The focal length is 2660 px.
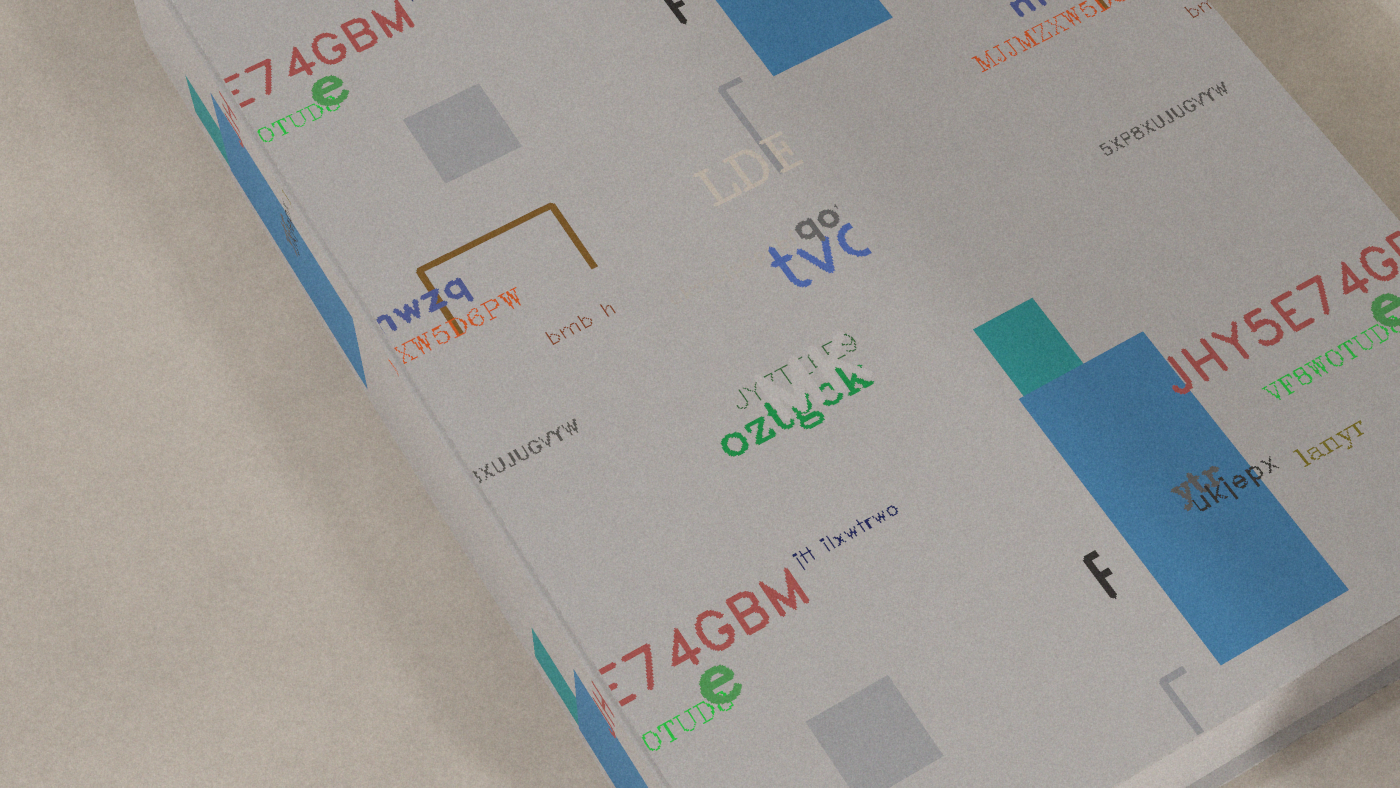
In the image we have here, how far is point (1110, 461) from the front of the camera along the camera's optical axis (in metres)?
0.325

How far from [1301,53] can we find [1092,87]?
0.179ft

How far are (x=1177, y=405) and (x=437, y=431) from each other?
3.60 inches

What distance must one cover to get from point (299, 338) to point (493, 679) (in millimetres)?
58

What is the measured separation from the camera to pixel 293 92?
35.2 cm

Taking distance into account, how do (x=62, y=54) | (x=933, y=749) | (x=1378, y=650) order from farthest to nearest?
(x=62, y=54), (x=1378, y=650), (x=933, y=749)

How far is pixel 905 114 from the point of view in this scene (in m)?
0.351

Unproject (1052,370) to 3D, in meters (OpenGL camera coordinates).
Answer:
(0.044, 0.003, -0.332)

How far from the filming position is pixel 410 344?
0.333m

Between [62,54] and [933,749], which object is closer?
[933,749]

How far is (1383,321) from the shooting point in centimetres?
33.5

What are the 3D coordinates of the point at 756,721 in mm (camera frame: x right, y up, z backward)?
(7, -38, -308)

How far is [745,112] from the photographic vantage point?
351 mm

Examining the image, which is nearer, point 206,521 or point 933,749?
point 933,749

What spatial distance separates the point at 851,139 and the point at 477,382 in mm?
60

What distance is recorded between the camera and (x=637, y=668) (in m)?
0.312

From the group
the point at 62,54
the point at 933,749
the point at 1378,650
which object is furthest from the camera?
the point at 62,54

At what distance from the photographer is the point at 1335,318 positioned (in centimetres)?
33.6

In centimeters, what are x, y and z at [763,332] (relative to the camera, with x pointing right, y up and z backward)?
(0.8, 0.8, -33.4)

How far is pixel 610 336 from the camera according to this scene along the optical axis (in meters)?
0.334

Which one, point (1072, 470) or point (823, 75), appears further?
point (823, 75)
